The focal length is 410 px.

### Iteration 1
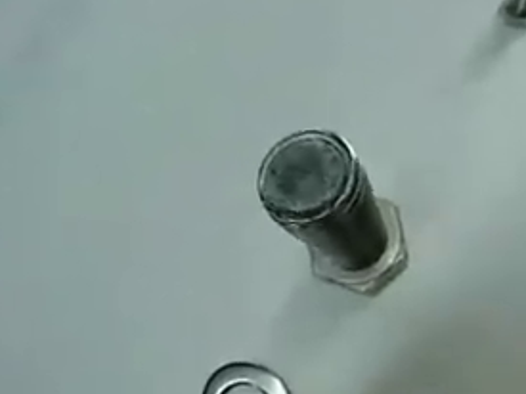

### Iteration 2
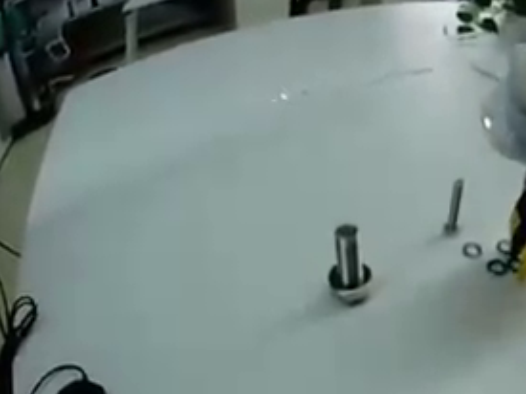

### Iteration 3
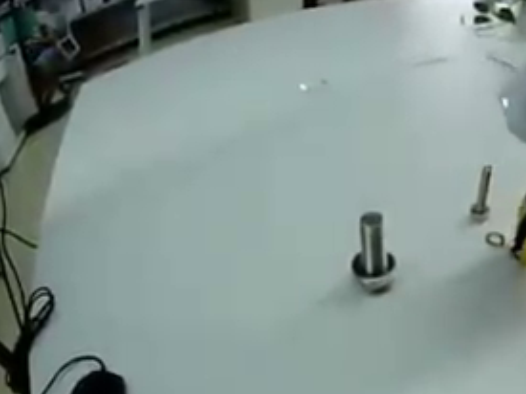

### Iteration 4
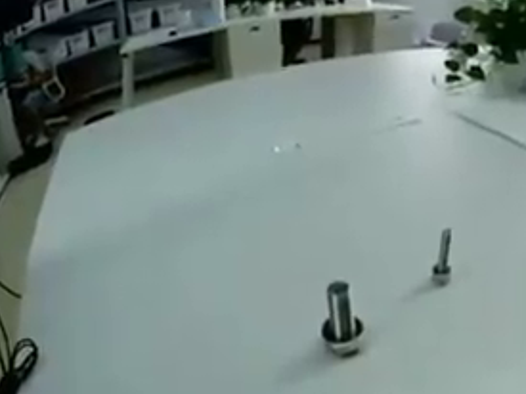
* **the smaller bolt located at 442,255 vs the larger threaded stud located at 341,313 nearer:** larger threaded stud
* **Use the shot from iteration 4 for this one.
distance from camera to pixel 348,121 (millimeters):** 767
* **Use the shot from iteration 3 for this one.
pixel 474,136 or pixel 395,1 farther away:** pixel 395,1
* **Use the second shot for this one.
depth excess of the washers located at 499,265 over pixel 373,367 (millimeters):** 45
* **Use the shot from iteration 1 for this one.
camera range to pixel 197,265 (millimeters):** 148
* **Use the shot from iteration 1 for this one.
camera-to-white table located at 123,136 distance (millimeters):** 183
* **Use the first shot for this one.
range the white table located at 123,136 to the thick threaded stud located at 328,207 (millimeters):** 143
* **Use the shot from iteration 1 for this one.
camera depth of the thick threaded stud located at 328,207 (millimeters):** 67
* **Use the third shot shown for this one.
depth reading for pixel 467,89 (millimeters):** 568
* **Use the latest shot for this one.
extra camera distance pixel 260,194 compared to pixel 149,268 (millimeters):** 95
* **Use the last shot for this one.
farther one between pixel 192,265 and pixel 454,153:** pixel 454,153
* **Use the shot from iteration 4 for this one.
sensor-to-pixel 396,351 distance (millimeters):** 309
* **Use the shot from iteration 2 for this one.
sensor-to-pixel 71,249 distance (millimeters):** 465
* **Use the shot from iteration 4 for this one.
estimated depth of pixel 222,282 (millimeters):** 431
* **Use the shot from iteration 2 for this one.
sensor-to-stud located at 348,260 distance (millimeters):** 295
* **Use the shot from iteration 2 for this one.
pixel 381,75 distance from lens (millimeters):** 692
